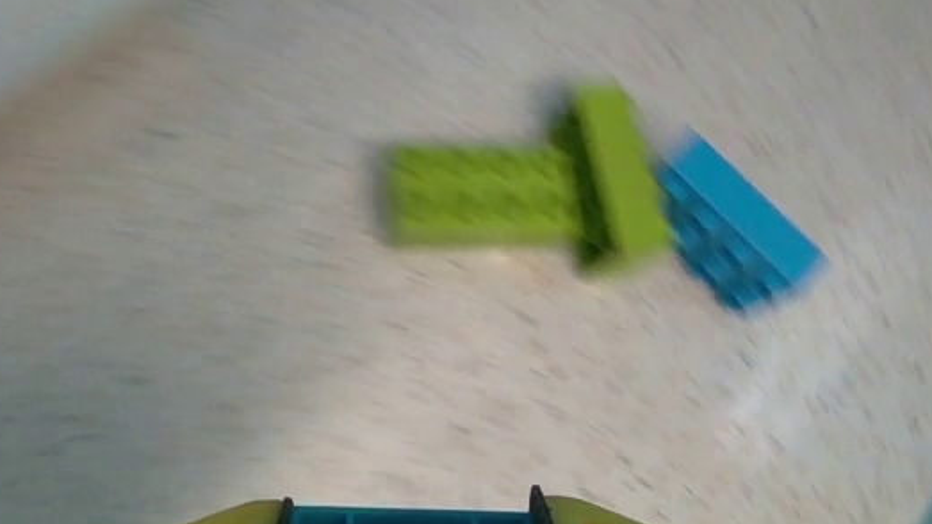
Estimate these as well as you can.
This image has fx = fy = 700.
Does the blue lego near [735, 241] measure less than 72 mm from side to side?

yes

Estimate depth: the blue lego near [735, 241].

approx. 239 mm

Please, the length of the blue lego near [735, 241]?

approx. 59 mm

